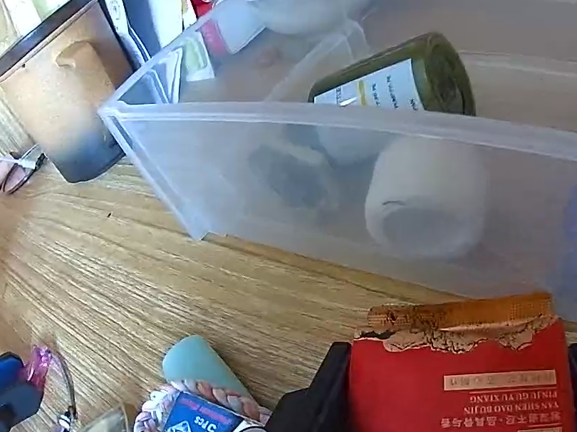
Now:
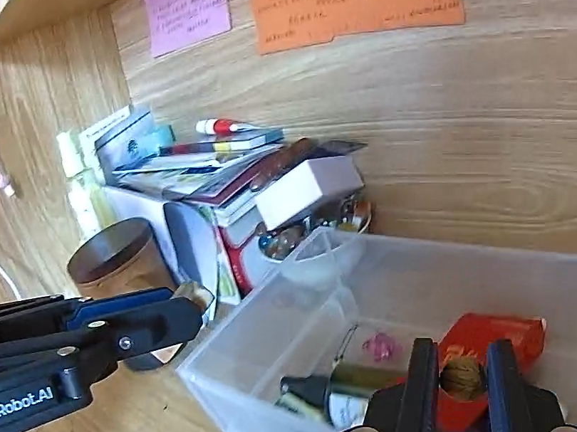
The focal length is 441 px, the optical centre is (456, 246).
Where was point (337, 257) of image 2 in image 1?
out of view
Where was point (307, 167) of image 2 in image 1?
out of view
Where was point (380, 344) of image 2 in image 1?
hidden
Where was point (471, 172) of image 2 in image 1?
out of view
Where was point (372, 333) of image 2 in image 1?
hidden
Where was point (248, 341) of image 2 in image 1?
[213, 72]
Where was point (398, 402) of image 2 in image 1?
on the gripper
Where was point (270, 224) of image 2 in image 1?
out of view
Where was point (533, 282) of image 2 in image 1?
out of view
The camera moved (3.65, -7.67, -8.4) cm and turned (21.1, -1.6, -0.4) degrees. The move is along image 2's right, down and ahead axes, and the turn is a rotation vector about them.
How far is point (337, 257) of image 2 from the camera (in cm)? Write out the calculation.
Match in image 1: out of view, so can't triangulate
Estimated depth ≈ 34.3 cm
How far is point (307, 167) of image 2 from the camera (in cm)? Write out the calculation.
Match in image 1: out of view, so can't triangulate
Estimated depth ≈ 34.2 cm
